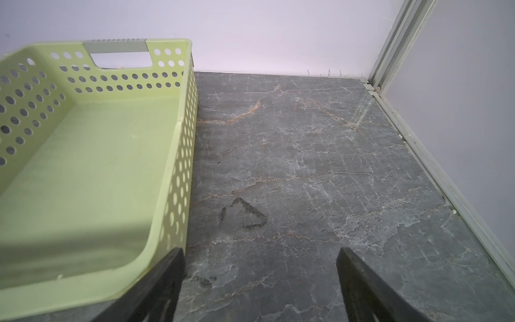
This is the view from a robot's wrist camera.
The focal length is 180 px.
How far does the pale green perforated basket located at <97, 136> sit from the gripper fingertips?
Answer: 276 mm
